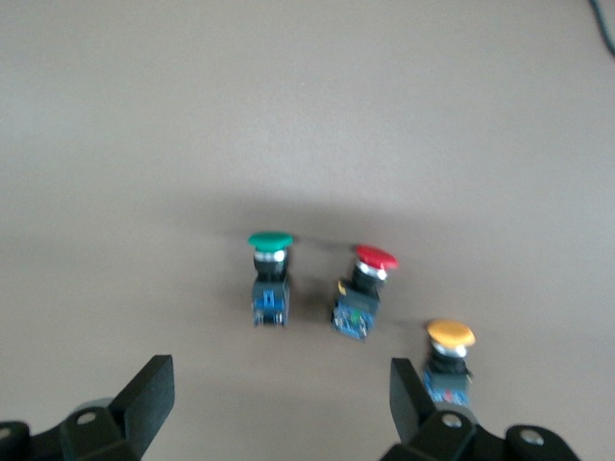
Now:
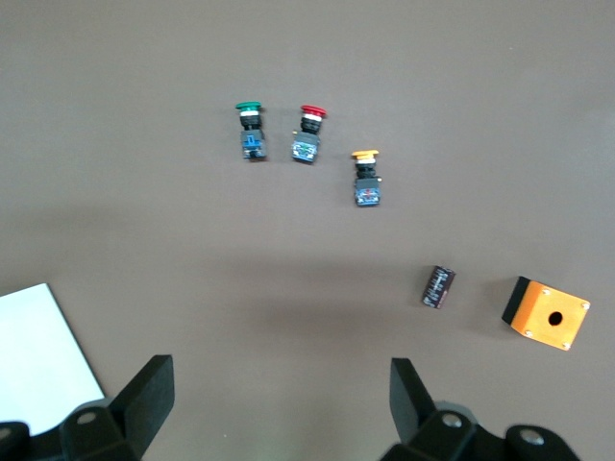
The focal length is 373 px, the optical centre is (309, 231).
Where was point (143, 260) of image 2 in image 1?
hidden
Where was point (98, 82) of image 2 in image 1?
[29, 163]
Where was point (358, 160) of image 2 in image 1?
[440, 347]
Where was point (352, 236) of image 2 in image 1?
hidden
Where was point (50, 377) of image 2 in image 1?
out of view
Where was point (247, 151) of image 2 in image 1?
[261, 313]
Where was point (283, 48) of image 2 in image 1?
[337, 147]
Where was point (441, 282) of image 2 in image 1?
out of view
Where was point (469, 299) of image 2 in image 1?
out of view
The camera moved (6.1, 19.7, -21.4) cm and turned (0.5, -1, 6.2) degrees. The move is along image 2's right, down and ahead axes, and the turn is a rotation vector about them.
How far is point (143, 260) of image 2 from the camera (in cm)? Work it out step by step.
Match in image 1: hidden, so can't triangulate
Depth by eye ≈ 59.9 cm
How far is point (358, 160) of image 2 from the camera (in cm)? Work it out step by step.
Match in image 1: (440, 347)
Lens distortion: small
Corrected for the turn = (440, 347) rotated by (-0.5, 1, -6.2) degrees = (460, 336)
Parallax in y = 336 - 160 = 176 px
Pixels from centre = 336 - 231 = 105 px
Depth = (focal length * move down - pixels from centre * move ahead) / parallax = (373 * 19.7 - 105 * (-21.4)) / 176 = (7348.1 - (-2247)) / 176 = 9595.1 / 176 = 54.5 cm
